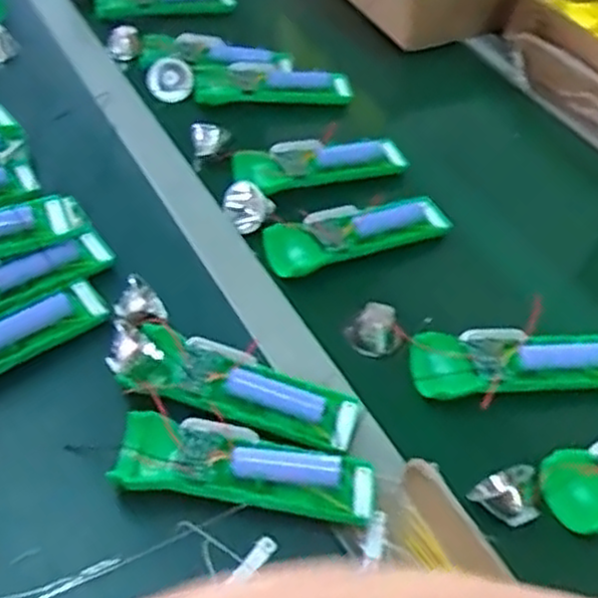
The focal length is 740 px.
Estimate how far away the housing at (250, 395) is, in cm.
50.9
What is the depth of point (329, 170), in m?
0.68
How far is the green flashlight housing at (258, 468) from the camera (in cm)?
46.6
